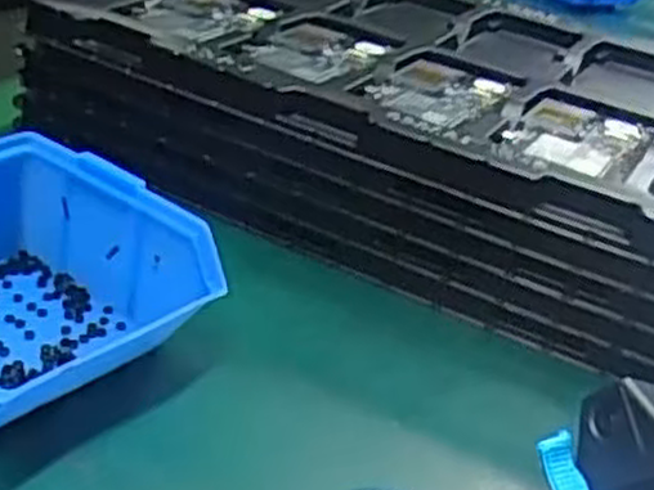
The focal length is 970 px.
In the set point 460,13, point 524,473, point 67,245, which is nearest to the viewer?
point 524,473

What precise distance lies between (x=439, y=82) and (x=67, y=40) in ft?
0.725

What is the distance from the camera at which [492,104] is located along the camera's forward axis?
57.2cm

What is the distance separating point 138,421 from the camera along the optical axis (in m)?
0.386

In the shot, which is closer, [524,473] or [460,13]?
[524,473]

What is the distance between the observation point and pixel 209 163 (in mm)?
542

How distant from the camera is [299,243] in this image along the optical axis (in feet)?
1.758

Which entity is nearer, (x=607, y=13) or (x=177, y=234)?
(x=177, y=234)

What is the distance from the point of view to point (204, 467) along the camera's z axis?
373mm

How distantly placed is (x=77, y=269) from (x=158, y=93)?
13.0cm

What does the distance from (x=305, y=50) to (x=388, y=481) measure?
11.79 inches

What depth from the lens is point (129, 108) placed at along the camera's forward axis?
0.547 m

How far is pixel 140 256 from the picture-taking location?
1.397 ft

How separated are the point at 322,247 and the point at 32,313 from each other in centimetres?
16.8

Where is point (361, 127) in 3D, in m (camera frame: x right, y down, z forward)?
(0.016, -0.059, 0.494)

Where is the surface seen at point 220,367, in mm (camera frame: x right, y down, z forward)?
(-48, 54, 427)

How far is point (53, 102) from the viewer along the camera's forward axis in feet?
1.888

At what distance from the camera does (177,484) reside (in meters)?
0.360

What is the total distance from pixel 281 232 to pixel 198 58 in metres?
0.106

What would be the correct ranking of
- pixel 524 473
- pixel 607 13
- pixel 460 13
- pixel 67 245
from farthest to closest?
pixel 607 13 > pixel 460 13 > pixel 67 245 > pixel 524 473

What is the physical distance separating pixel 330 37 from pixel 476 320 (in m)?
0.229

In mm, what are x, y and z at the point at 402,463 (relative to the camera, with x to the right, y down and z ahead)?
(30, 90, 400)
